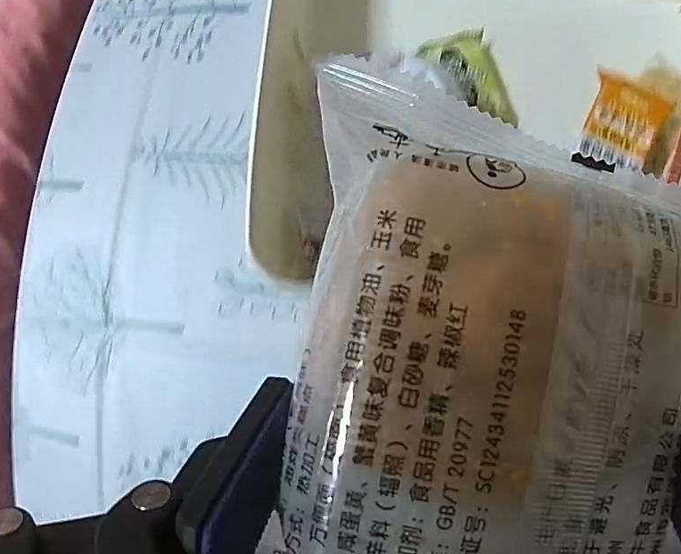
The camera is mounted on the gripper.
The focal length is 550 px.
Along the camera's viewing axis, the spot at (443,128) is 11 centimetres out.
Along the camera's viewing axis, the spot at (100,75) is 37 centimetres out.
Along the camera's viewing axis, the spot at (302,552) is 9 centimetres out.
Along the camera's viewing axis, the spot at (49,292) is 35 centimetres out.
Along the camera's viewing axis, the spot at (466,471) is 8 centimetres out.
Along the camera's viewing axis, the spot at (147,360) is 34 centimetres out.
